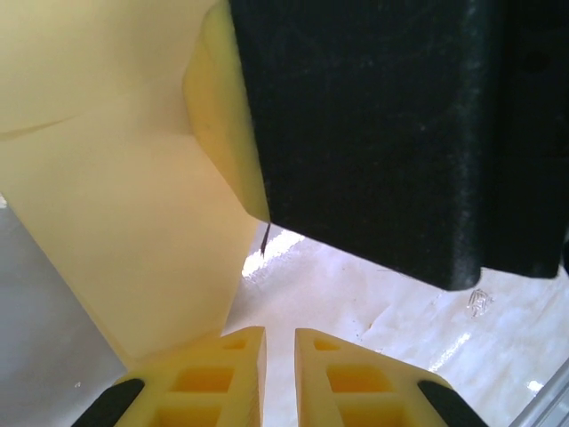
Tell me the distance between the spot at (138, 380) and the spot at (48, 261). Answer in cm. 3.8 cm
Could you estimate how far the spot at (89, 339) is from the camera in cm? 8.9 cm
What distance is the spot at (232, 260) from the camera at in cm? 10.2 cm
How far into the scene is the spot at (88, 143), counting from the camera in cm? 8.0 cm
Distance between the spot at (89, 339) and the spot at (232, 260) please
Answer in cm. 4.2 cm
